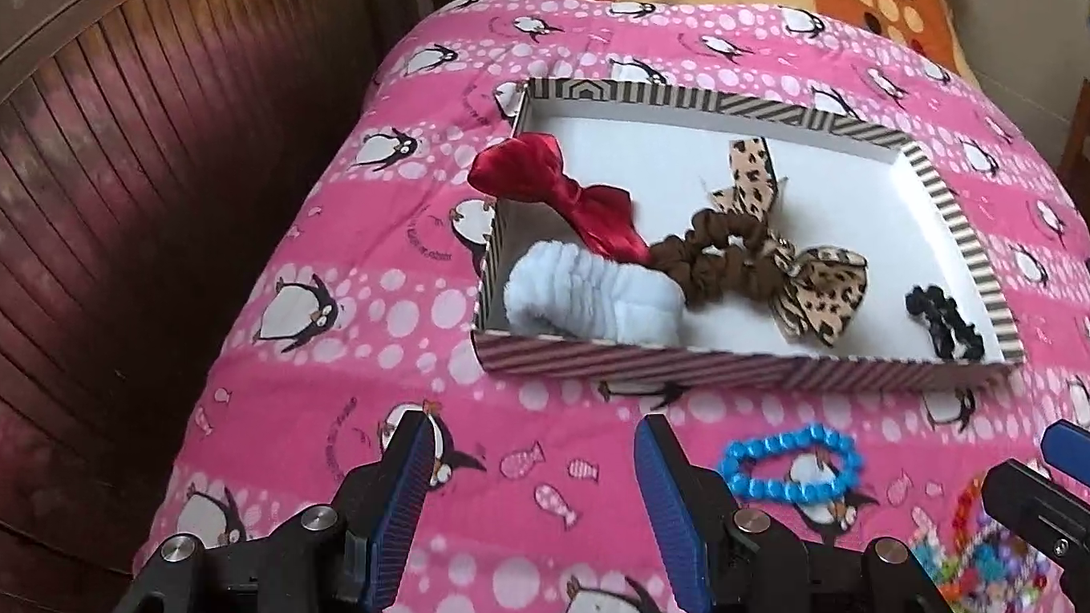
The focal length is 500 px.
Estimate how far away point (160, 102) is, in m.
0.275
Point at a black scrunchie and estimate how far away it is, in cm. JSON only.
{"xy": [944, 322], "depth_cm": 21.9}
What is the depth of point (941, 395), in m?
0.216
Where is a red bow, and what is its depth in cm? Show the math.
Pixel: (561, 197)
Opposite edges: (487, 148), (634, 226)
Apparent size = sqrt((634 - 487)**2 + (226 - 148)**2) = 166 px
True size ~ 9.2 cm
Distance from the camera = focal length * true size / apparent size = 500 * 9.2 / 166 = 27.7 cm
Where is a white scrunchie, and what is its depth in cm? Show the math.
Pixel: (589, 298)
Opposite edges: (506, 284), (683, 301)
Apparent size = sqrt((683 - 506)**2 + (301 - 284)**2) = 178 px
True size ~ 8.3 cm
Distance from the camera = focal length * true size / apparent size = 500 * 8.3 / 178 = 23.3 cm
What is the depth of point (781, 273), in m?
0.247
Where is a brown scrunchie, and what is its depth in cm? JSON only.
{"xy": [714, 258], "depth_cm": 25.1}
